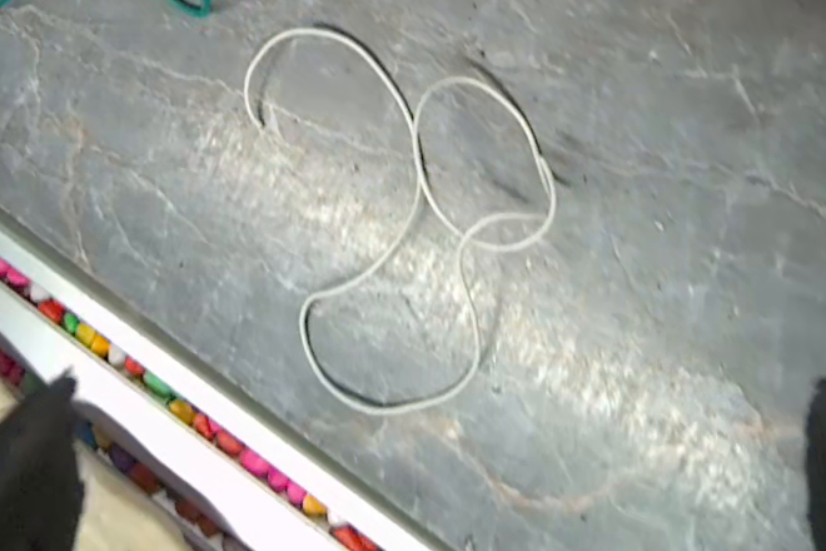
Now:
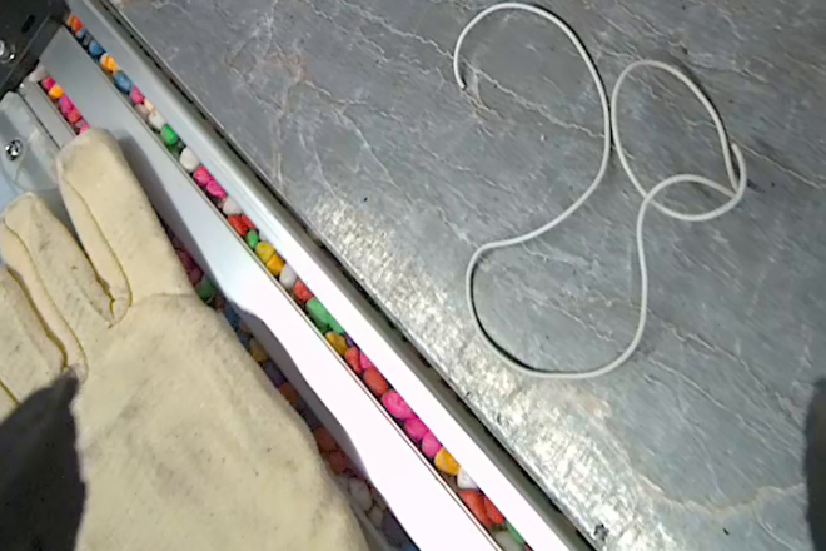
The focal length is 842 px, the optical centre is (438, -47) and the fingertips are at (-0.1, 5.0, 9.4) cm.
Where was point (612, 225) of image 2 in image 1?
[437, 248]
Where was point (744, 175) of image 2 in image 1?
[555, 179]
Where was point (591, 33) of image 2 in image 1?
[385, 47]
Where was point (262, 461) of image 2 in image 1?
out of view
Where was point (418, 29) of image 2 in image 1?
[202, 69]
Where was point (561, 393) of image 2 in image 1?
[412, 422]
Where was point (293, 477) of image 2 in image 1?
out of view
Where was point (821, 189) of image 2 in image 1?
[630, 176]
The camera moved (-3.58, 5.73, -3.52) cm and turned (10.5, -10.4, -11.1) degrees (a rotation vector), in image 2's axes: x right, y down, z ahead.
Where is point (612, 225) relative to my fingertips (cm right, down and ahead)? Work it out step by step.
Match in image 1: (437, 248)
Lens distortion: small
Without the rotation = (437, 248) rotated by (-10.5, 10.4, 11.1) degrees = (519, 448)
Parallax in y = 448 − 225 = 223 px
Pixels from centre = 448 − (-47) = 495 px
Depth = (focal length × move down − pixels from centre × move ahead) / parallax = (842 × 5.73 − 495 × (-3.52)) / 223 = (4824.66 − (-1742.4)) / 223 = 6567.06 / 223 = 29.4 cm
Right of the camera ≈ 6.1 cm
Down from the camera ≈ 8.9 cm
From the fingertips = (right, down, depth) − fingertips = (6.1, 8.9, 29.4) − (-0.1, 5.0, 9.4) = (6.2, 3.9, 20.0) cm
Would the fingertips close on that exact spot? no
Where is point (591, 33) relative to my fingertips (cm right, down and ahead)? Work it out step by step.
Match in image 1: (385, 47)
Lens distortion: small
Without the rotation = (385, 47) rotated by (-10.5, 10.4, 11.1) degrees = (505, 211)
Parallax in y = 211 − 33 = 178 px
Pixels from centre = 211 − (-47) = 258 px
Depth = (focal length × move down − pixels from centre × move ahead) / parallax = (842 × 5.73 − 258 × (-3.52)) / 178 = (4824.66 − (-908.16)) / 178 = 5732.82 / 178 = 32.2 cm
Right of the camera ≈ 5.8 cm
Down from the camera ≈ 2.8 cm
From the fingertips = (right, down, depth) − fingertips = (5.8, 2.8, 32.2) − (-0.1, 5.0, 9.4) = (5.9, -2.2, 22.8) cm
Would the fingertips close on that exact spot? no
